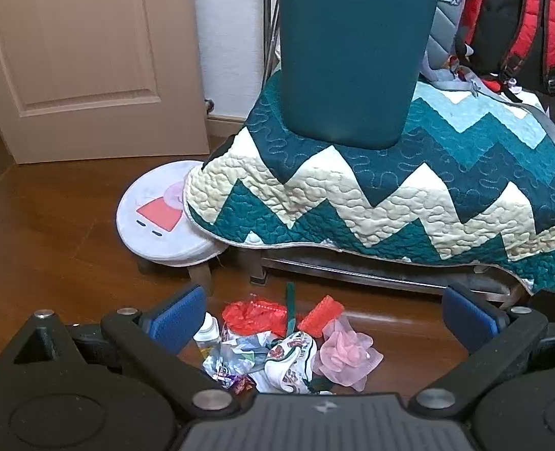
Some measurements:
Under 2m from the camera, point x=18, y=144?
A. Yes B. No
A

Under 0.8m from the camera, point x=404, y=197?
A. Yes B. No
A

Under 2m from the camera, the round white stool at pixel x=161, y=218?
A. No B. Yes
B

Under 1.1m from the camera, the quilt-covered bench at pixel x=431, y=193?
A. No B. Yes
B

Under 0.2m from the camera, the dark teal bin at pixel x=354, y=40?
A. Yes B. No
B

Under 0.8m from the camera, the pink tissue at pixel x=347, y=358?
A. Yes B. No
A

